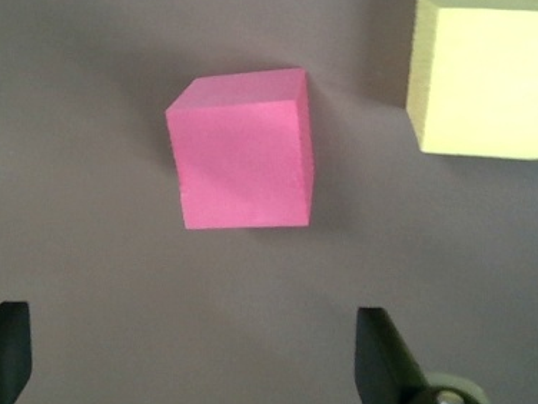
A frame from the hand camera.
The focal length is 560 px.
Quick one, camera's view: which side of the yellow block near column 508, row 68 is closer to the gripper, right or left? -> left
After rotating this photo by 360 degrees, is the yellow block near column 508, row 68 to the right or left of the pink block near column 239, row 126? -> right
